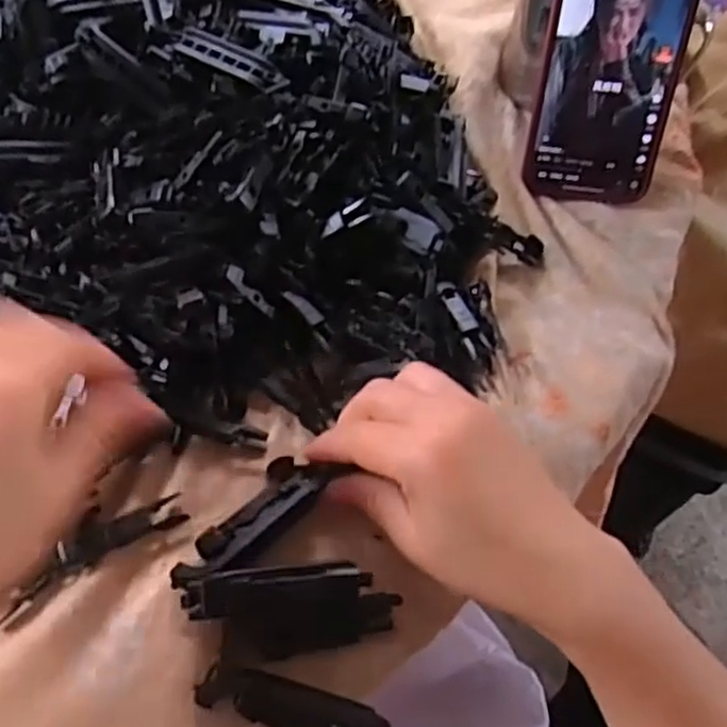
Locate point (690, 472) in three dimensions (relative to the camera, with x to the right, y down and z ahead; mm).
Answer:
(381, 126, 875)

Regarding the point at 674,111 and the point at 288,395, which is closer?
the point at 288,395

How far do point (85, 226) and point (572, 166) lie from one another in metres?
0.276

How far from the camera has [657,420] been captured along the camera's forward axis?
0.855 meters

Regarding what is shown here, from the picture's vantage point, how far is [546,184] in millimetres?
441

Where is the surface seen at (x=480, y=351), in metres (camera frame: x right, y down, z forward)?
(0.060, -0.006, 0.380)

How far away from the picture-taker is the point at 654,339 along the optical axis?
40.6cm

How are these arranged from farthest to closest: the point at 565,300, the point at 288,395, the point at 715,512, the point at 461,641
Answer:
1. the point at 715,512
2. the point at 461,641
3. the point at 565,300
4. the point at 288,395

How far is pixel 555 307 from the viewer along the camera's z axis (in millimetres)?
408

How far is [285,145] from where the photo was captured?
39.6 cm

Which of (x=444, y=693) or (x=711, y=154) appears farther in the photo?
(x=444, y=693)

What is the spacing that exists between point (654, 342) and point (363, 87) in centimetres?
21.2

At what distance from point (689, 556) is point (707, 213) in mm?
609

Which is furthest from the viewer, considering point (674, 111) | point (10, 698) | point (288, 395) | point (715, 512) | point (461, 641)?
point (715, 512)

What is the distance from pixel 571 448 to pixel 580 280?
101 millimetres

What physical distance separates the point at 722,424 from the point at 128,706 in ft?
2.351

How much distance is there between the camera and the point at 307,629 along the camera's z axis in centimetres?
30.9

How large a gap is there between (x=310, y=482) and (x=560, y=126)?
0.252 meters

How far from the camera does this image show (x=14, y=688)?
30.4 centimetres

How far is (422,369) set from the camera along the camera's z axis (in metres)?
0.342

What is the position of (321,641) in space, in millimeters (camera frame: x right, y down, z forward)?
(-17, 114, 309)

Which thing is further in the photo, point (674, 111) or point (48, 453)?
point (674, 111)

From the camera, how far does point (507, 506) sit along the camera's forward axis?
299 millimetres
